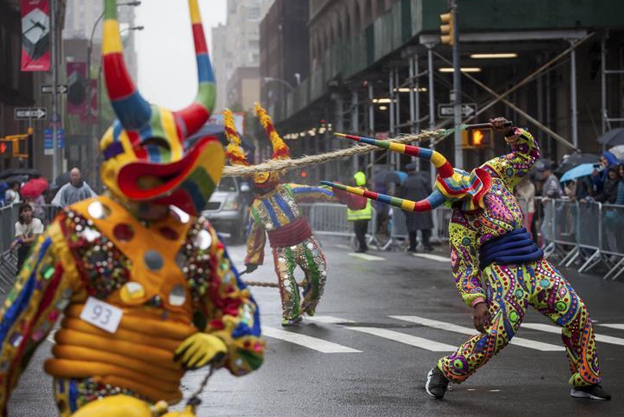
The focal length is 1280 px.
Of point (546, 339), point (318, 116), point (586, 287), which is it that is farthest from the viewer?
point (318, 116)

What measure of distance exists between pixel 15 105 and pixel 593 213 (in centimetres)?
4876

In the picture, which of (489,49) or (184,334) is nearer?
(184,334)

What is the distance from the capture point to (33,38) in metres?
35.7

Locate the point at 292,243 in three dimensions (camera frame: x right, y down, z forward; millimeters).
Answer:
(-225, 396, 14462)

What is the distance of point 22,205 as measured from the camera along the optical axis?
23574 millimetres

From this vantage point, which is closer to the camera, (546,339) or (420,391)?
(420,391)

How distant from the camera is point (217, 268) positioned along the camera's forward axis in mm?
4920

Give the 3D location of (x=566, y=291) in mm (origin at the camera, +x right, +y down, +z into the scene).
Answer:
(1823, 594, 9226)

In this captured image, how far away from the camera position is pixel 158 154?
4716mm

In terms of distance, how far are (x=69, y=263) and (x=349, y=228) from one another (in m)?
29.7

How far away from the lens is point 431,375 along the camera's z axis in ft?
32.0

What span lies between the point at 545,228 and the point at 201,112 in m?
20.8

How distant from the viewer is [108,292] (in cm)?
468

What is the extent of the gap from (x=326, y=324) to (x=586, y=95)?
2257cm

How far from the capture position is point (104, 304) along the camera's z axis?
468cm

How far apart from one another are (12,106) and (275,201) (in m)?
53.8

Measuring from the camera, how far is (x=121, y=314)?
15.3 feet

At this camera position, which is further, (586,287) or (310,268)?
(586,287)

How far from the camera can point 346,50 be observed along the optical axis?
4863cm

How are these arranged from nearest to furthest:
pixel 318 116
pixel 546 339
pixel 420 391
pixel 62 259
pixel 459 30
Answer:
pixel 62 259, pixel 420 391, pixel 546 339, pixel 459 30, pixel 318 116

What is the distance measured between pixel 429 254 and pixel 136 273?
2320 cm

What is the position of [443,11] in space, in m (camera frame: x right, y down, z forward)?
(3.49, -5.20, 33.97)
